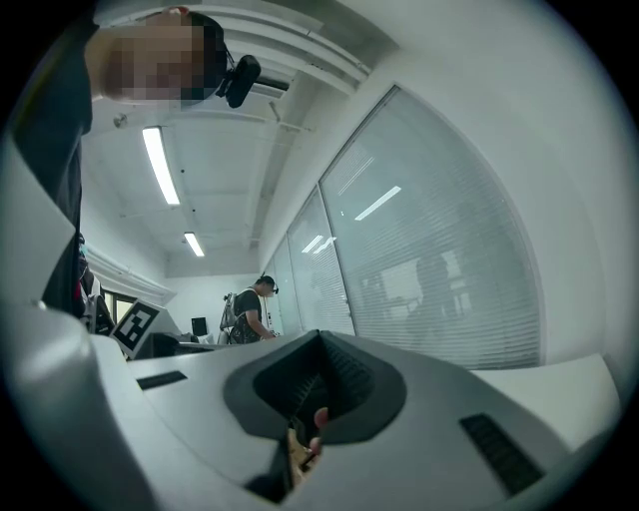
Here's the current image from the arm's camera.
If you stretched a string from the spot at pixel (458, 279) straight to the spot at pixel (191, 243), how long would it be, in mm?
4342
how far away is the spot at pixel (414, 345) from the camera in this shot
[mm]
667
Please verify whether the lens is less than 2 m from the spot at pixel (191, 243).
No
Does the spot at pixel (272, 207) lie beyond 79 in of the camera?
Yes
